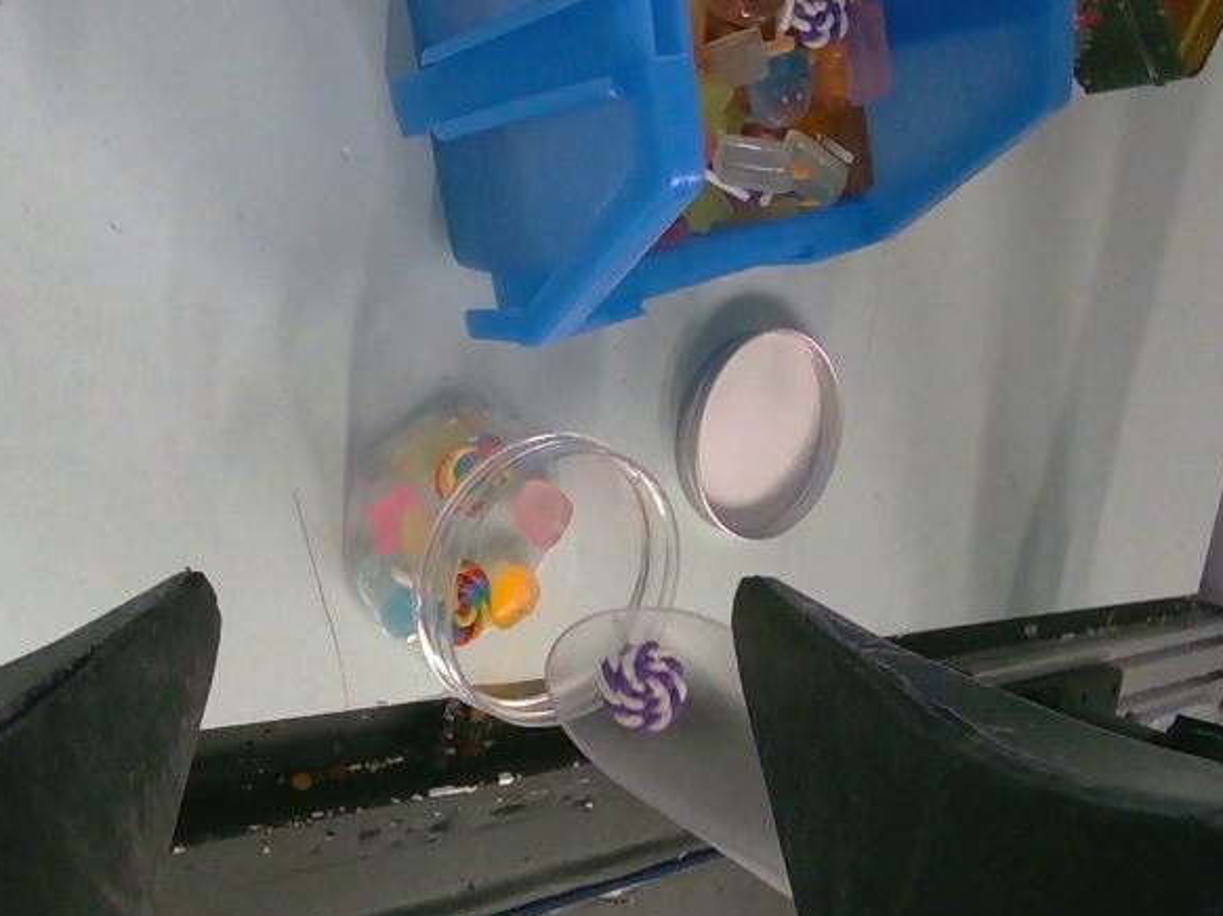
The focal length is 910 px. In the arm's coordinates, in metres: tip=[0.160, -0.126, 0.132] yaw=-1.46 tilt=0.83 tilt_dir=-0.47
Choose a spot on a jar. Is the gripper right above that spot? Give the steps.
Jar: at (539, 509)
Where the gripper would land: (236, 466)
Offset right in the image ~ 0.100 m
Offset up in the image ~ -0.024 m
Image right, in the arm's axes = (cos(yaw), sin(yaw)) = (cos(-1.46), sin(-1.46)) = (0.111, -0.994)
Image up, in the arm's axes = (-sin(yaw), cos(yaw)) = (0.994, 0.111)
Move = offset right * image right + offset up * image up = 0.100 * (0.111, -0.994) + (-0.024) * (0.994, 0.111) = (-0.013, -0.102) m
Target = tip + move = (0.160, -0.126) + (-0.013, -0.102) = (0.147, -0.228) m
Length of the move = sqrt((-0.013)**2 + (-0.102)**2) = 0.103 m
Lined up (within 0.02 m)? 0.103 >= 0.02, so no
